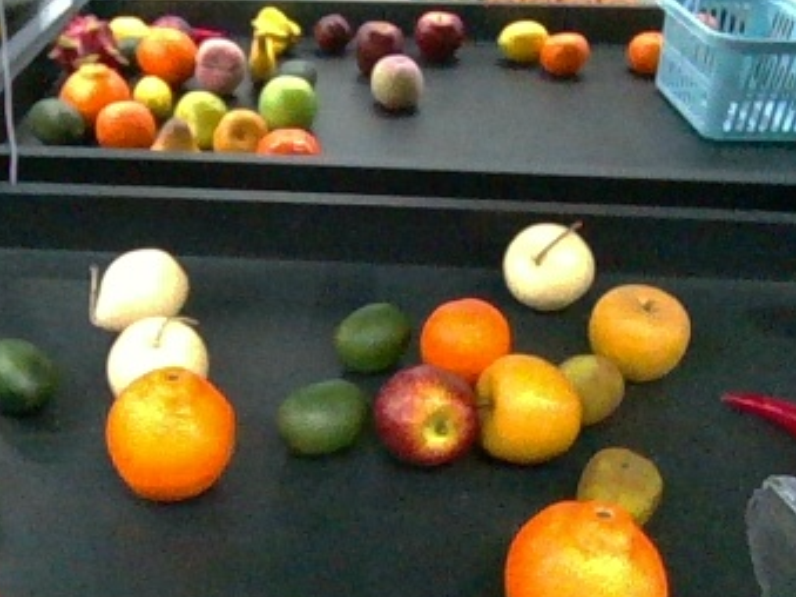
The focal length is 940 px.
To fit around the apple at (x=428, y=405), the fingers should spread 0.08 meters.
Looking at the apple at (x=428, y=405) and the basket, the one further back is the basket.
